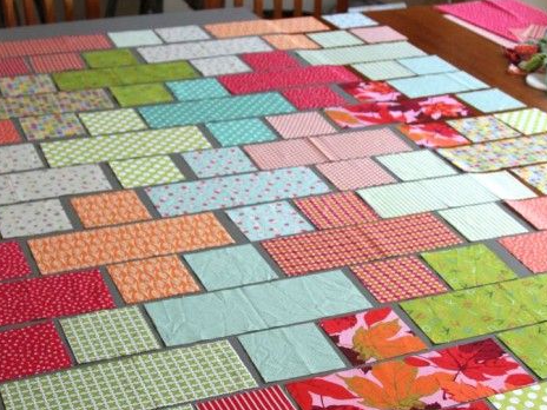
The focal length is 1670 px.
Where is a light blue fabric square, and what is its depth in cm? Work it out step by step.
Position in the image: (255, 308)
Edge pixels: (153, 322), (358, 291)
Apparent size = √((358 − 153)² + (322 − 291)²) = 207 px
Physical size ≈ 21.0 cm
Depth = focal length × physical size ÷ apparent size = 1670 × 21.0 ÷ 207 = 169.4 cm
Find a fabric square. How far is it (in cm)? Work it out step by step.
Position in the image: (406, 384)
Edge pixels: (297, 403), (519, 363)
Apparent size = √((519 − 297)² + (403 − 363)²) = 226 px
Physical size ≈ 21.3 cm
Depth = focal length × physical size ÷ apparent size = 1670 × 21.3 ÷ 226 = 157.4 cm
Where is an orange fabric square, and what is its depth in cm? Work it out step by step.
Position in the image: (127, 242)
Edge pixels: (33, 256), (224, 227)
Apparent size = √((224 − 33)² + (256 − 227)²) = 193 px
Physical size ≈ 20.9 cm
Depth = focal length × physical size ÷ apparent size = 1670 × 20.9 ÷ 193 = 180.8 cm
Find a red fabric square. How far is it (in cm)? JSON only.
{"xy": [33, 299], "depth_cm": 169.0}
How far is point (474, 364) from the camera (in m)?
1.61
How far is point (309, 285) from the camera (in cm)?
173.0
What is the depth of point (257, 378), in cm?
158.3
